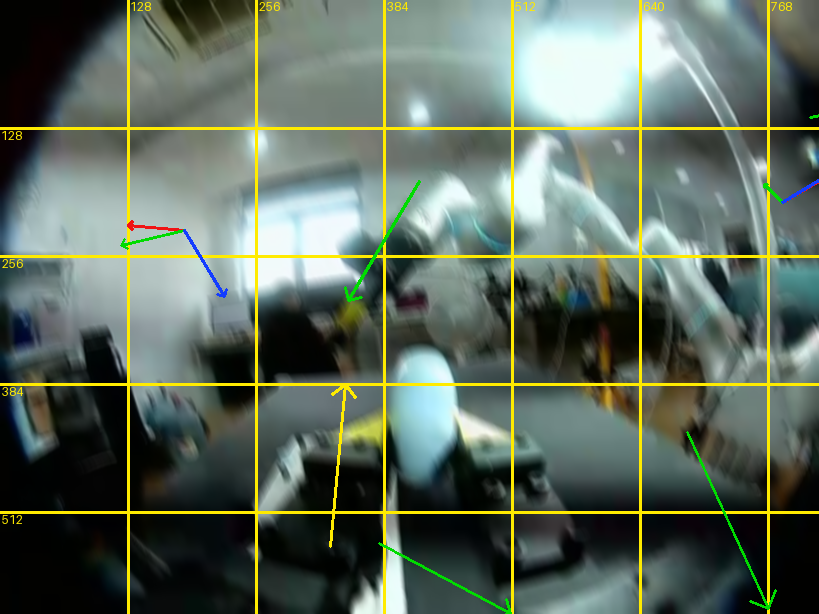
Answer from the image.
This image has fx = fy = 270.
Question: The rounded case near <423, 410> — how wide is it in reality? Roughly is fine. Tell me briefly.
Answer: I'd estimate 1 inch.

